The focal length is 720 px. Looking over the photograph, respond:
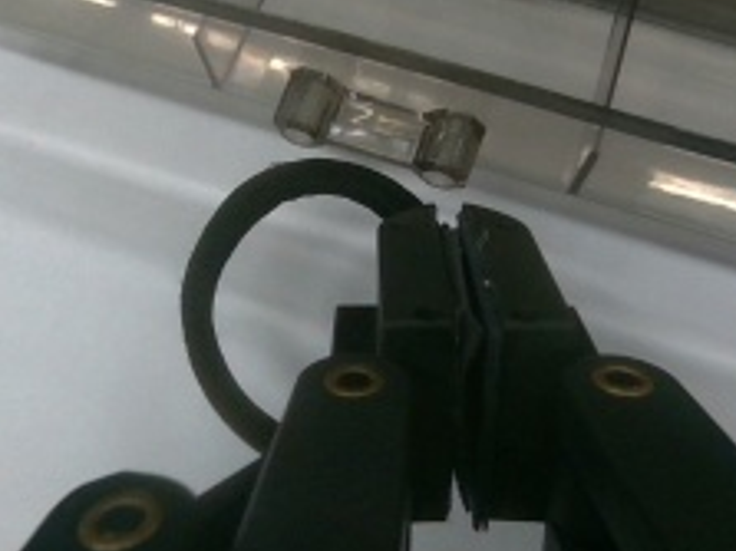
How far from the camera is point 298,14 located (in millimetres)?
184

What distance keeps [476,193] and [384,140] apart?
0.172 feet

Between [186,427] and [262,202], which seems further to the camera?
[186,427]

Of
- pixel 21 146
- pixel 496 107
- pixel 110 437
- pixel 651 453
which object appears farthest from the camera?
pixel 21 146

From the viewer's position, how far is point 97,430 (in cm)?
15.0

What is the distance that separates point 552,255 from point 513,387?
8.9 centimetres

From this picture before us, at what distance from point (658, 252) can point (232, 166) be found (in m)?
0.10

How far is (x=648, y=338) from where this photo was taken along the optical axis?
0.508 feet

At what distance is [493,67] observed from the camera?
17.8 cm

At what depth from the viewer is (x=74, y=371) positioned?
0.15 metres

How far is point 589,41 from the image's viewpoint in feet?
0.59

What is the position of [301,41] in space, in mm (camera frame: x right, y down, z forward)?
(-10, -37, 111)

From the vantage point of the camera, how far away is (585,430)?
2.62 inches

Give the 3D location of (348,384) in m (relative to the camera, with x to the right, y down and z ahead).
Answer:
(-0.002, 0.011, 0.076)

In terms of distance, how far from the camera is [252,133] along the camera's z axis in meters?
0.17

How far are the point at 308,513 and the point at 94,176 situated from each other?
13.5 cm

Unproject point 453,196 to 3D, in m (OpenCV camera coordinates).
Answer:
(0.020, -0.019, 0.168)

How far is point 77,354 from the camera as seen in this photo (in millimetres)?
156

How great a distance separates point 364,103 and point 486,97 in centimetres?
2.2

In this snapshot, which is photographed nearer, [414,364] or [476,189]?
[414,364]

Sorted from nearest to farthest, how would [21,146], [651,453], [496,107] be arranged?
[651,453] → [496,107] → [21,146]

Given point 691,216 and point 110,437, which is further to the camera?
point 110,437
